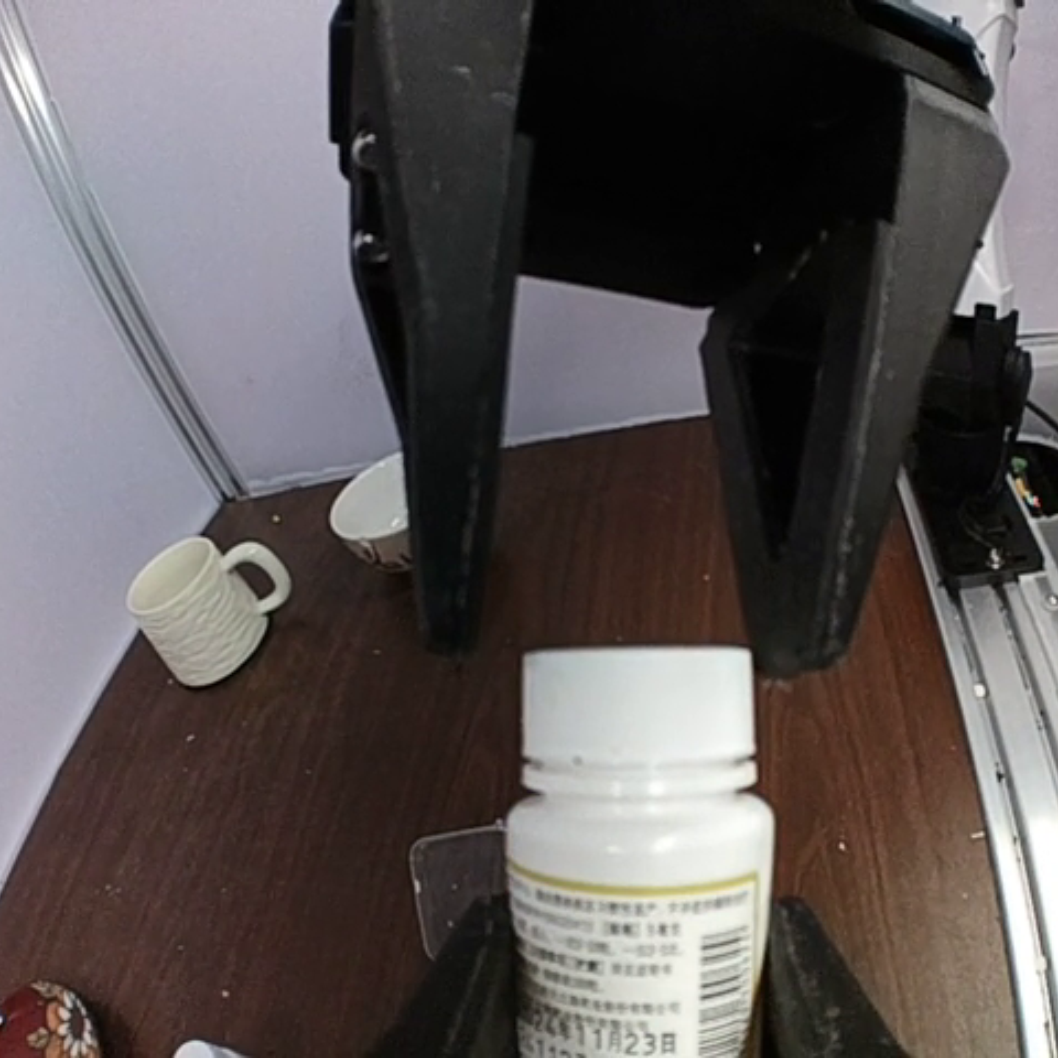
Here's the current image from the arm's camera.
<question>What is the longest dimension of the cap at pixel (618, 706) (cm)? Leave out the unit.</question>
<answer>2.7</answer>
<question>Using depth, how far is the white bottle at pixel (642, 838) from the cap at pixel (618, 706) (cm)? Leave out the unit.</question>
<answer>1.4</answer>
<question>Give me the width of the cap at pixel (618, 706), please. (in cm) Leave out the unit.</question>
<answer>1.2</answer>
